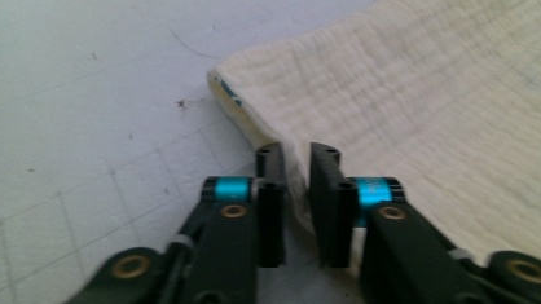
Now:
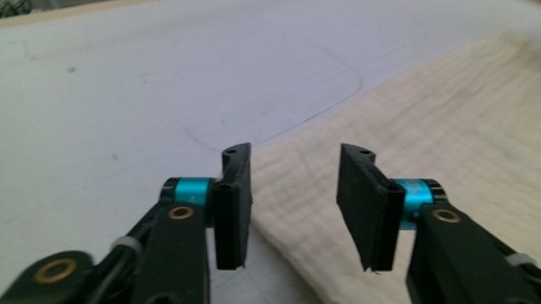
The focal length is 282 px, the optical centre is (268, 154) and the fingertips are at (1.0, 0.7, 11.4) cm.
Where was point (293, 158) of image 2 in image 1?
[286, 61]
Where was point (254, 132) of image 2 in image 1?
[247, 39]
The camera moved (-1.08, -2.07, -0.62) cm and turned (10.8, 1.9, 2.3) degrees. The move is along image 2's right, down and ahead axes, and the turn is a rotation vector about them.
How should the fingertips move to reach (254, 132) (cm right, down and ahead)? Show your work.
Match in image 1: (247, 39)
Lens distortion: small
With the camera's turn undone = (247, 39) rotated by (-10.8, -1.9, -2.3) degrees = (236, 98)
Parallax in y = 98 - 132 = -34 px
Pixels from centre = 98 - 154 = -56 px
Depth = (focal length * move down - pixels from centre * move ahead) / parallax = (282 * (-2.07) - (-56) * (-0.62)) / (-34) = (-583.74 - 34.72) / (-34) = -618.46 / (-34) = 18.2 cm
Right of the camera = (x - centre x) * depth / focal length = (254 - 268) * 18.2 / 282 = -0.9 cm
Down from the camera = (y - centre y) * depth / focal length = (132 - 154) * 18.2 / 282 = -1.4 cm
From the fingertips = (right, down, depth) - fingertips = (-0.9, -1.4, 18.2) - (1.0, 0.7, 11.4) = (-1.9, -2.1, 6.8) cm
Between the fingers? no
